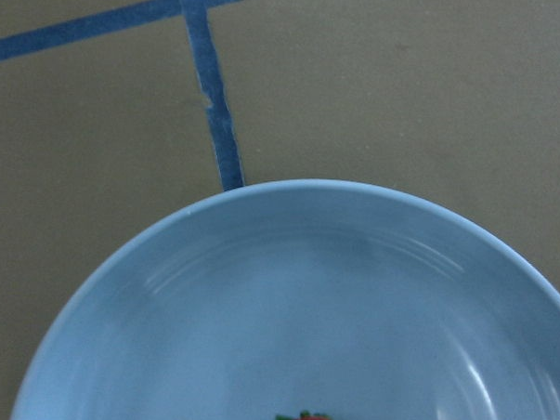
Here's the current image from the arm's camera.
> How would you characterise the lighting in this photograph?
Rather dim, with faint reflections
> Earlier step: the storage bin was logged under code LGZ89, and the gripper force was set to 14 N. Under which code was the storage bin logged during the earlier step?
LGZ89
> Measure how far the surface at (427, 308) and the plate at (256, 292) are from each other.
62 millimetres.
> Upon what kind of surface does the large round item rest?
The round dish rests on a brownish-grey surface marked with strips of blue tape.
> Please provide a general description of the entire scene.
A light blue round dish occupies the lower part of the view, set on a brownish-grey surface marked with dark blue strips. A small item with green and red colouring is partly visible at the bottom edge of the image.
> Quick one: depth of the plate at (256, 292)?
159 millimetres.
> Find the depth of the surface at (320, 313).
158 millimetres.
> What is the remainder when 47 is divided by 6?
Five
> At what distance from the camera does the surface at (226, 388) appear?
156 millimetres.
